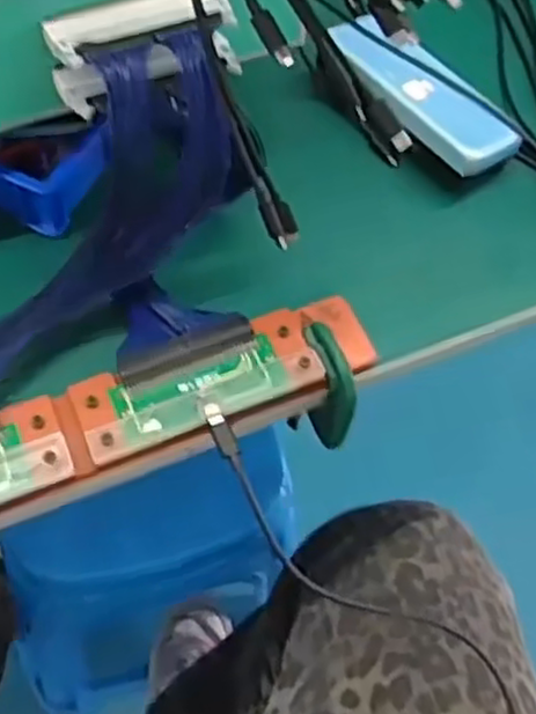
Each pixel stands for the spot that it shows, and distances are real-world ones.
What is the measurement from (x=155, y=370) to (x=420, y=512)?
305mm

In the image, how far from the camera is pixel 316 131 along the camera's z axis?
569 millimetres

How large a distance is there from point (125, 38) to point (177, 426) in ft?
0.69

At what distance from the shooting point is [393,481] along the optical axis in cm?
133.5

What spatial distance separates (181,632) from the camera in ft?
3.10

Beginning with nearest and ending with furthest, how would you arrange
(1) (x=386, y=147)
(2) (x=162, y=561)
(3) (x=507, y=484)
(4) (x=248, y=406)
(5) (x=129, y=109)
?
(5) (x=129, y=109)
(4) (x=248, y=406)
(1) (x=386, y=147)
(2) (x=162, y=561)
(3) (x=507, y=484)

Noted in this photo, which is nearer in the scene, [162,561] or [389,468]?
[162,561]

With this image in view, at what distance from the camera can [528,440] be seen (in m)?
1.23

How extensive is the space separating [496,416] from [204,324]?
0.86 metres

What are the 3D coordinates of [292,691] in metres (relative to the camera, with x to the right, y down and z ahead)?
(0.016, 0.234, 0.612)

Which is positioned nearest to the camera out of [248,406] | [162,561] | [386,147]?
[248,406]

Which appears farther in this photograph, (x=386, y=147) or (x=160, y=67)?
(x=386, y=147)

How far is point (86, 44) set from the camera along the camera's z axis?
0.40m

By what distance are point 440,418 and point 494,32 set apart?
29.12 inches

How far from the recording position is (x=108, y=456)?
1.421 feet

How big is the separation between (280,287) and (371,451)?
30.68 inches

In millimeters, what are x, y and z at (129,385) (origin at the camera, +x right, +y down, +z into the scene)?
(-79, 15, 455)

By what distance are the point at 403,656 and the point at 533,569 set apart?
0.76 meters

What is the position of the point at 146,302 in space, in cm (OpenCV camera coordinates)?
(-7.3, -3.3, 47.8)

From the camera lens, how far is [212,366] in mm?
464

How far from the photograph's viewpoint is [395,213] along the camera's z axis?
0.58m

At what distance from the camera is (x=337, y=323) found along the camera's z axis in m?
0.50

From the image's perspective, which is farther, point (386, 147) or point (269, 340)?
point (386, 147)
